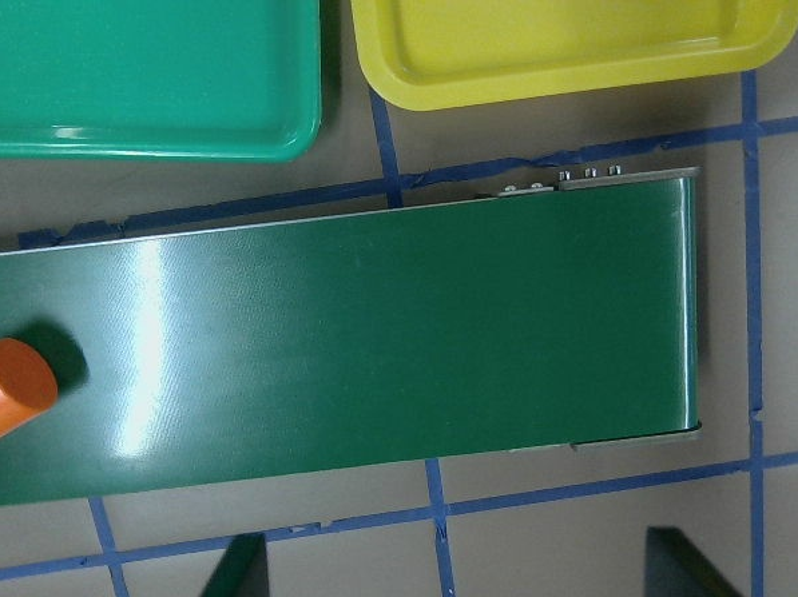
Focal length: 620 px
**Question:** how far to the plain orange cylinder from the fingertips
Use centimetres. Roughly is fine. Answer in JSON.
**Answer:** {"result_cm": 29}

